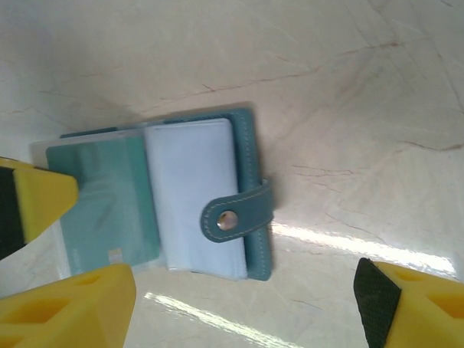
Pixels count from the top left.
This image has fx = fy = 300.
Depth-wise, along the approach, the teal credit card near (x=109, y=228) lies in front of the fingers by 82 mm.
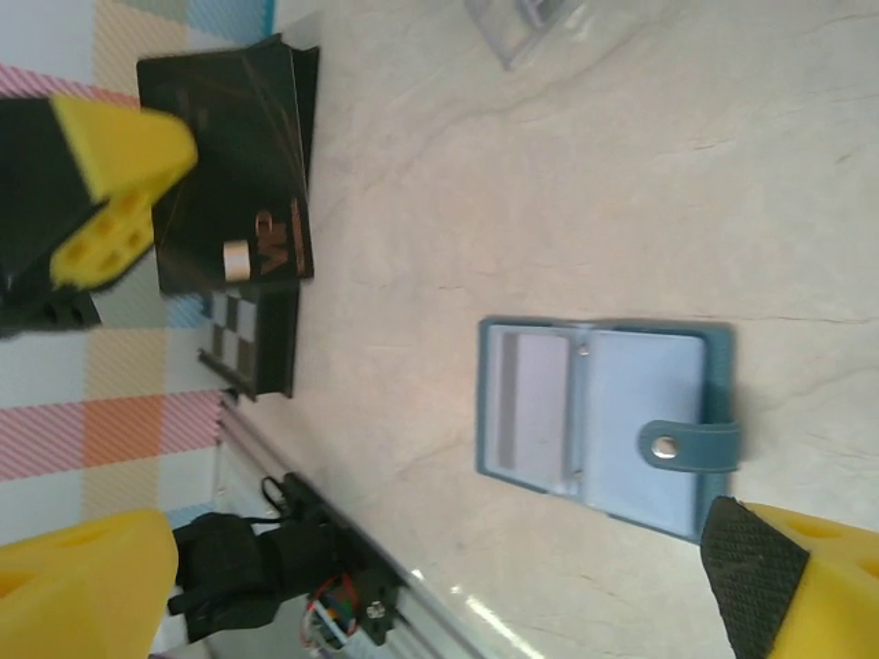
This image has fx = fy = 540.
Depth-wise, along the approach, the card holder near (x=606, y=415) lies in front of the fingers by 170 mm.
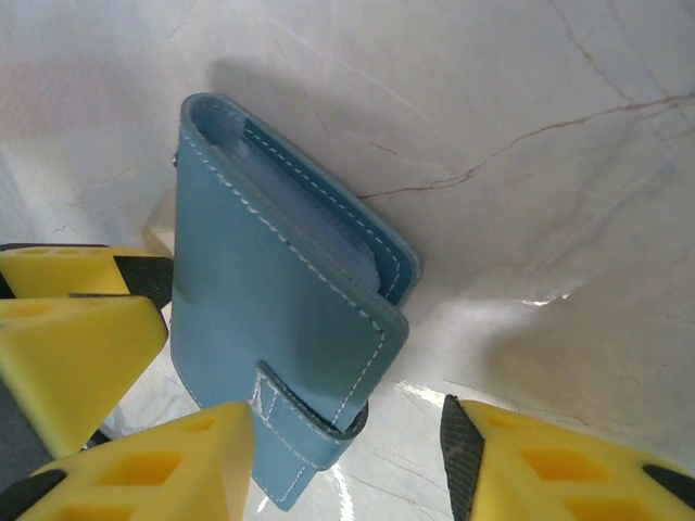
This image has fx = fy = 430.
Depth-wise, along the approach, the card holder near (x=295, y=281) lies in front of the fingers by 6 mm.
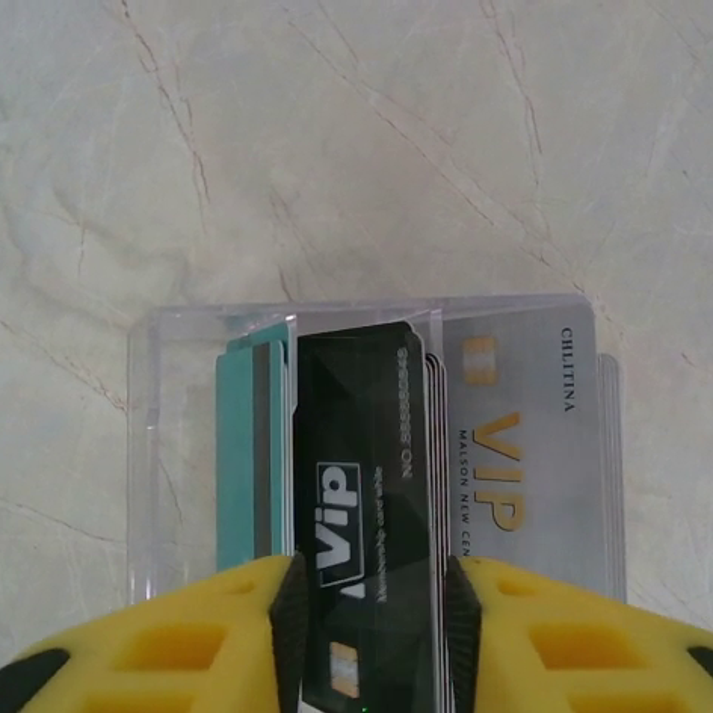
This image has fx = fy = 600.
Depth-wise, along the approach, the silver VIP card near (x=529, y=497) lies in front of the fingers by 36 mm.
